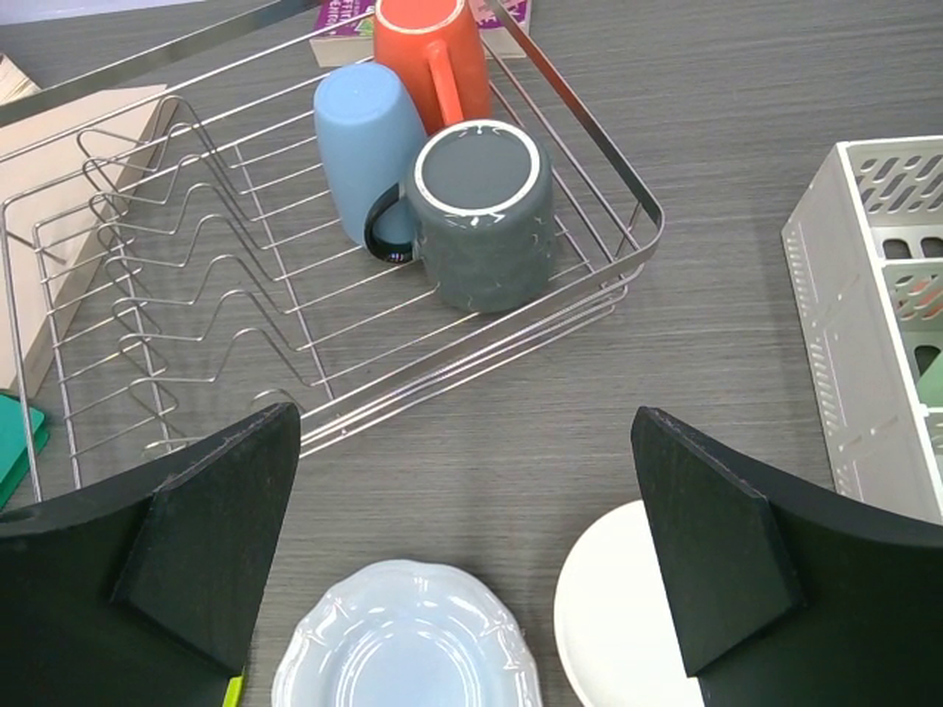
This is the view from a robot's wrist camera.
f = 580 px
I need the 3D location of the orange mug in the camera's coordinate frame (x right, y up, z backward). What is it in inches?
(-1.1, 7.6, -13.9)
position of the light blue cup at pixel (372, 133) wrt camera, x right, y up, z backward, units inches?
(-2.3, 4.9, -12.8)
